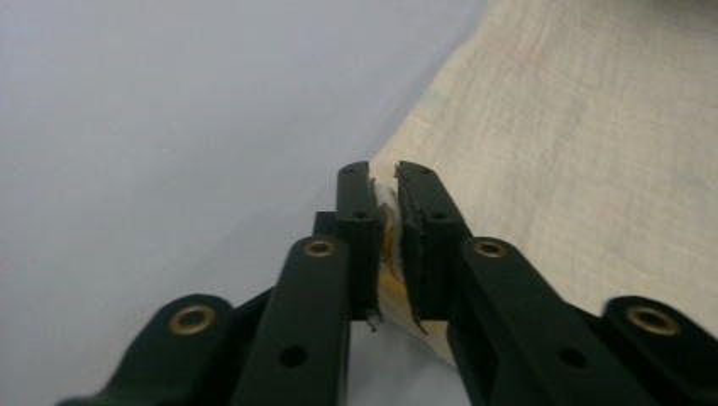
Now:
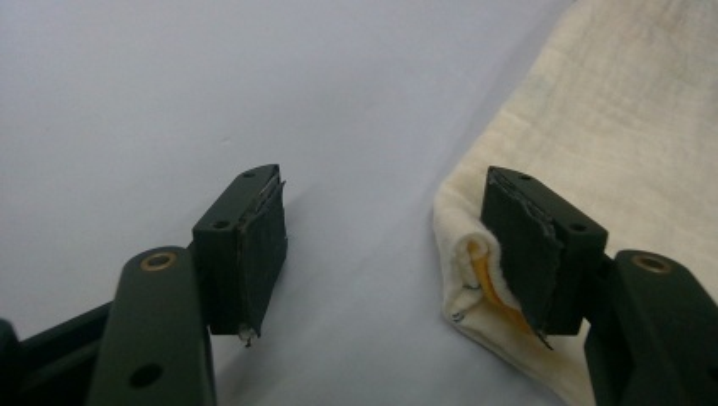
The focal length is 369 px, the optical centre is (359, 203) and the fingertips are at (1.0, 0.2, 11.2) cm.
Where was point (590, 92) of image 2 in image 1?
[477, 105]
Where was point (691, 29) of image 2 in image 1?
[552, 67]
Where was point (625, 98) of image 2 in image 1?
[504, 113]
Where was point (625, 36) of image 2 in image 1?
[501, 68]
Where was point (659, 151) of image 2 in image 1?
[530, 156]
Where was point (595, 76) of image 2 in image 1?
[480, 95]
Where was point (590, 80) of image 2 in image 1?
[476, 97]
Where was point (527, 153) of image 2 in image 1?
[432, 149]
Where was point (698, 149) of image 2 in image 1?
[553, 159]
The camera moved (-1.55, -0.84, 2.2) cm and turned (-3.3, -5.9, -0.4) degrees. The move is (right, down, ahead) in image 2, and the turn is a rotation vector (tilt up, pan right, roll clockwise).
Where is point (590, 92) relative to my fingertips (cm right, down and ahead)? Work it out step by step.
Match in image 1: (477, 105)
Lens distortion: small
With the camera's turn undone = (477, 105) rotated by (3.3, 5.9, 0.4) degrees = (524, 78)
Shift in x = 524 − 590 = -66 px
Pixels from centre = 524 − 359 = 165 px
Depth = (focal length × move right − pixels from centre × move ahead) ÷ shift = (369 × (-1.55) − 165 × 2.2) ÷ (-66) = (-571.95 − 363) ÷ (-66) = -934.95 ÷ (-66) = 14.2 cm
Right of the camera = (x − centre x) × depth ÷ focal length = (590 − 359) × 14.2 ÷ 369 = 8.9 cm
Down from the camera = (y − centre y) × depth ÷ focal length = (92 − 203) × 14.2 ÷ 369 = -4.3 cm
From the fingertips = (right, down, depth) − fingertips = (8.9, -4.3, 14.2) − (1.0, 0.2, 11.2) = (7.9, -4.5, 3.0) cm
Between the fingers? no
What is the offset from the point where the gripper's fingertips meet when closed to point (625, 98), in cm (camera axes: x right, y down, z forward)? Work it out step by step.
Match in image 1: (504, 113)
Lens distortion: small
With the camera's turn undone = (504, 113) rotated by (3.3, 5.9, 0.4) degrees = (554, 86)
Shift in x = 554 − 625 = -71 px
Pixels from centre = 554 − 359 = 195 px
Depth = (focal length × move right − pixels from centre × move ahead) ÷ shift = (369 × (-1.55) − 195 × 2.2) ÷ (-71) = (-571.95 − 429) ÷ (-71) = -1000.95 ÷ (-71) = 14.1 cm
Right of the camera = (x − centre x) × depth ÷ focal length = (625 − 359) × 14.1 ÷ 369 = 10.2 cm
Down from the camera = (y − centre y) × depth ÷ focal length = (98 − 203) × 14.1 ÷ 369 = -4.0 cm
From the fingertips = (right, down, depth) − fingertips = (10.2, -4.0, 14.1) − (1.0, 0.2, 11.2) = (9.2, -4.2, 2.9) cm
Between the fingers? no
